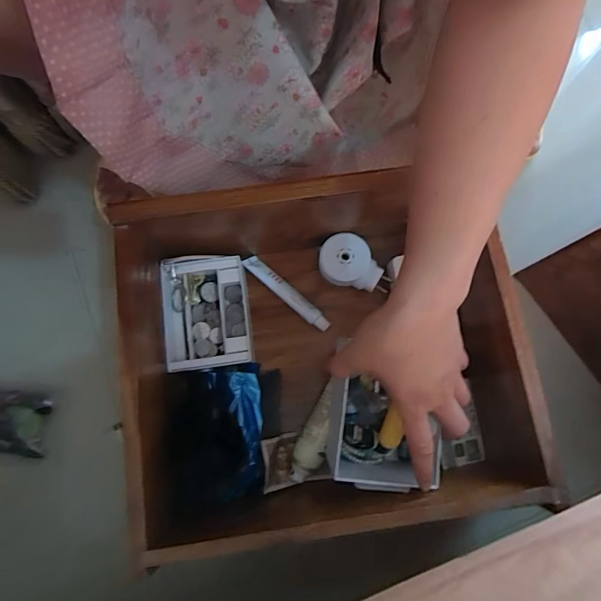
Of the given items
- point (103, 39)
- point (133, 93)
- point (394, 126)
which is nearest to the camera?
point (103, 39)

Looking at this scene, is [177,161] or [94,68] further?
[177,161]

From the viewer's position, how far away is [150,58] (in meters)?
0.28

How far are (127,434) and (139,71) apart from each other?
27.0 centimetres

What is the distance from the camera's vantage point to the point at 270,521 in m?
0.37

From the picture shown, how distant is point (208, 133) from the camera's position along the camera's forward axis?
1.225 feet

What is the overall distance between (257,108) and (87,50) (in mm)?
158

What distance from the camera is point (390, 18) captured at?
1.041ft

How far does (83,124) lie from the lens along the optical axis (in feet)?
0.83

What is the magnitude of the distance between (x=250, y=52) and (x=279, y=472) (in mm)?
387

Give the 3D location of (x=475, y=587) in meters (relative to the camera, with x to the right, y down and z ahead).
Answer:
(0.100, 0.163, 0.218)

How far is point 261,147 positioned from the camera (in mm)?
393

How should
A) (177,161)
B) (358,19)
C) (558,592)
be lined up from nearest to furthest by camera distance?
(558,592), (358,19), (177,161)

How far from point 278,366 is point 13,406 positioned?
11.63 inches

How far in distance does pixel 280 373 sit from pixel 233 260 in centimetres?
13.7

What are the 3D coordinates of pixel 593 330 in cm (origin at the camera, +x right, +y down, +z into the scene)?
(32.0, 3.3, 41.7)

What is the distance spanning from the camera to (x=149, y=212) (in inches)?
13.20

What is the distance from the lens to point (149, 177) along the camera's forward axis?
1.160 feet

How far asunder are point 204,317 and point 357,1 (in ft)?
1.06

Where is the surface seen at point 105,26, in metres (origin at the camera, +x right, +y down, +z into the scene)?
(-0.118, -0.166, 0.232)

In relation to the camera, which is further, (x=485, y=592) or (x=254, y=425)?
(x=254, y=425)

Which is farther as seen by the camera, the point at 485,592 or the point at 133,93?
the point at 133,93

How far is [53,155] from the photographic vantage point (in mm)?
513
